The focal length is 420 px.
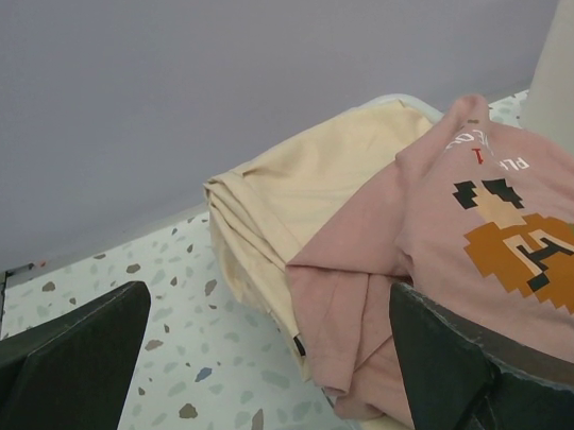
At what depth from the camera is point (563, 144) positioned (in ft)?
1.63

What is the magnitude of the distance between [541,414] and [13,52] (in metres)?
0.47

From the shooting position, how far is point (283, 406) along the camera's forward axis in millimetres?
393

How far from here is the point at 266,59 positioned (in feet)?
1.51

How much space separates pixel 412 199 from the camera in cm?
27.6

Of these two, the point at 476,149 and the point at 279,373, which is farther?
the point at 279,373

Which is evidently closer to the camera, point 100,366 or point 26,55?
point 100,366

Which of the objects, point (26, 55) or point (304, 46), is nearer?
point (26, 55)

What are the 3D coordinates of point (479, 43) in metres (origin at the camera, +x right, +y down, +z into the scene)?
(0.247, -0.220, 0.528)

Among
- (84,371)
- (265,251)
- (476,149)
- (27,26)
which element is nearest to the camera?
(84,371)

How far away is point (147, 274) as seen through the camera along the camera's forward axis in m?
0.51

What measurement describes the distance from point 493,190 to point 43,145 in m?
0.45

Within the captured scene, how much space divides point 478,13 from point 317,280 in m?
0.41

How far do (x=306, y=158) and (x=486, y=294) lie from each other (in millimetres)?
223

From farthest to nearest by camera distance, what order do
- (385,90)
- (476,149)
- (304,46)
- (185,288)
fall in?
1. (385,90)
2. (185,288)
3. (304,46)
4. (476,149)

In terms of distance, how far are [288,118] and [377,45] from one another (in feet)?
0.45

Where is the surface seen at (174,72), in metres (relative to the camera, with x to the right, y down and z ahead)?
(-0.119, -0.151, 0.442)

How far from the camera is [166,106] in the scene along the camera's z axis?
1.534 feet

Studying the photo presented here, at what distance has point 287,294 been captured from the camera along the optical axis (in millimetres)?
313

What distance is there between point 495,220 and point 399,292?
0.16 metres

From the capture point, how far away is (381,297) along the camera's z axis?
28.1cm

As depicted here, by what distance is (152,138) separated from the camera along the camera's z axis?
49.3 cm

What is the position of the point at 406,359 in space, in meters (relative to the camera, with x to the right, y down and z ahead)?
(0.037, 0.045, 0.126)
